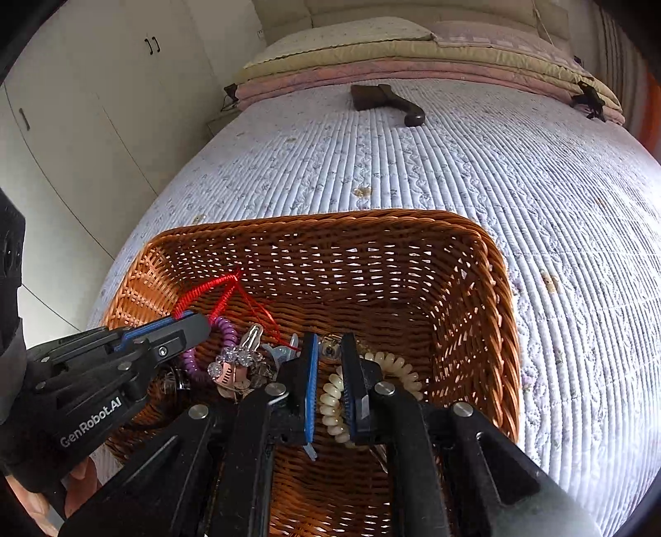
Input: nearer the camera? the spot at (388,101) or the woven wicker basket at (496,297)
Tell me briefly.
Output: It looks like the woven wicker basket is nearer.
Input: Need depth of the spot at (336,275) from the camera. Tell me briefly.
Output: Roughly 169 mm.
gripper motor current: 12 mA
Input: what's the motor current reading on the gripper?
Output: 12 mA
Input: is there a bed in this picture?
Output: yes, there is
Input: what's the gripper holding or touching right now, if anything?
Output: it doesn't look like it's gripping anything, its jaws are just over the basket.
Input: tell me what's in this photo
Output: a black gripper with blue-edged jaws reaches over a brown wicker basket of hair ties and small trinkets, on a bed with a pale quilted cover and folded bedding at the far end.
Input: How far away does the spot at (308,195) sit from the point where this was shot? Tell me briefly.
Output: 284 mm from the camera.
